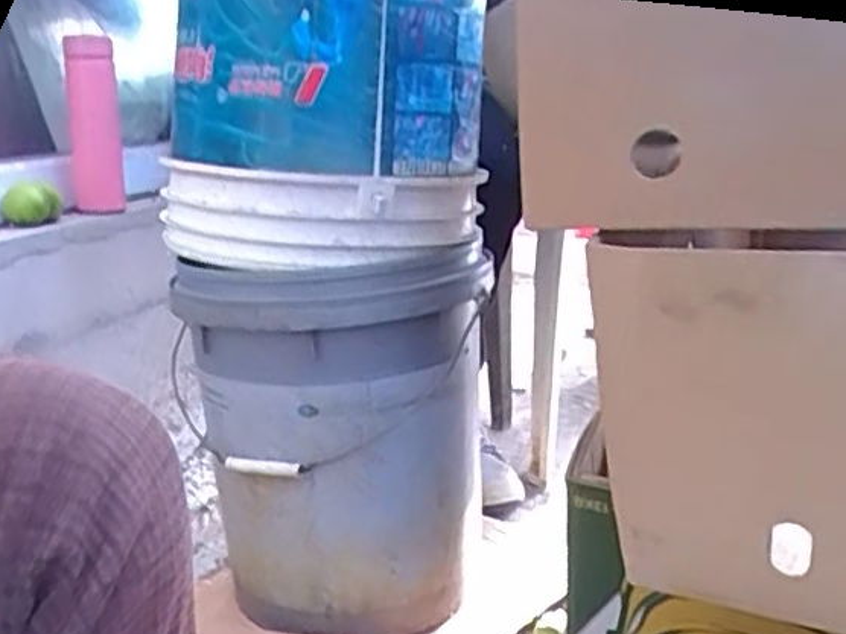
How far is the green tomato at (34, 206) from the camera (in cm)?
113.3
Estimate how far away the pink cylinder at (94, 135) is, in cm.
124.0
